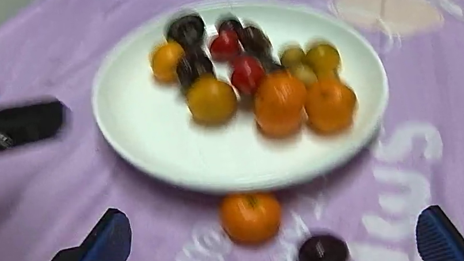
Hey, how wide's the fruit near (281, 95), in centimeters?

4 cm.

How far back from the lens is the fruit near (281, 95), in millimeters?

260 mm.

